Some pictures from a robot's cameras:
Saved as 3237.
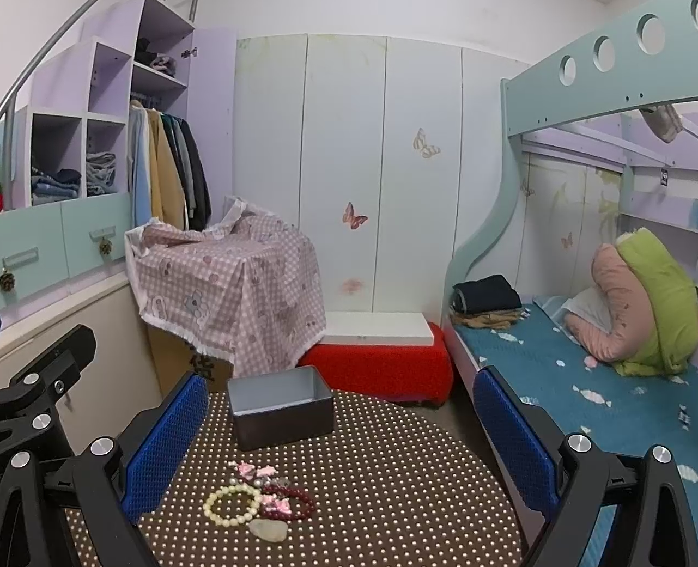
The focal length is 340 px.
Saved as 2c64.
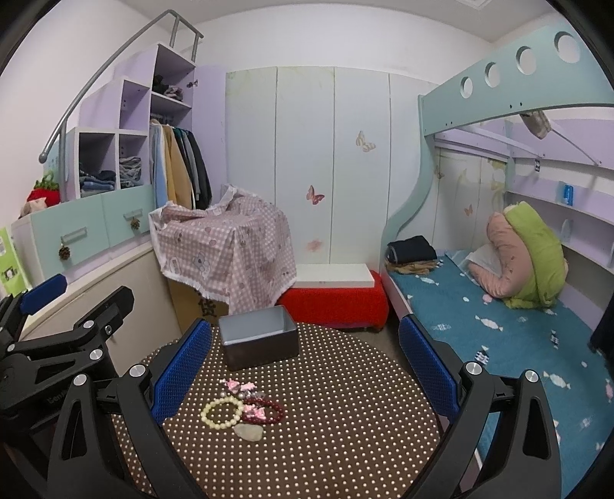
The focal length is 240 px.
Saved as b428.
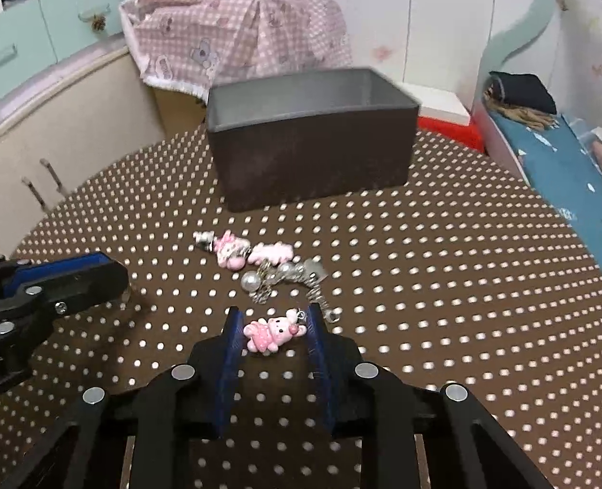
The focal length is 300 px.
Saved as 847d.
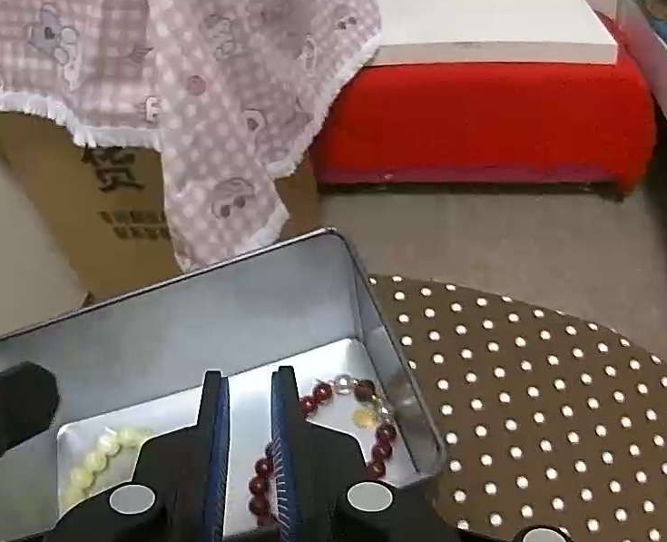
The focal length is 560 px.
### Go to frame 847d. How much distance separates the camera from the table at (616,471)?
About 18.4 centimetres

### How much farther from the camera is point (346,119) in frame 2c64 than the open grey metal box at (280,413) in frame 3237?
99.4 centimetres

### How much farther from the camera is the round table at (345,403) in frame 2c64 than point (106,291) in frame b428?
21.2 centimetres

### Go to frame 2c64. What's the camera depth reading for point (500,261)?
About 105.8 centimetres

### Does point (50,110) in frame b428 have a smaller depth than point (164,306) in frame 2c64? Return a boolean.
True

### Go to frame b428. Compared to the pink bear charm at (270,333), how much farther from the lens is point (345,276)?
About 2.9 centimetres

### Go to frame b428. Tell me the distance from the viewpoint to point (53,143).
About 51.1 centimetres

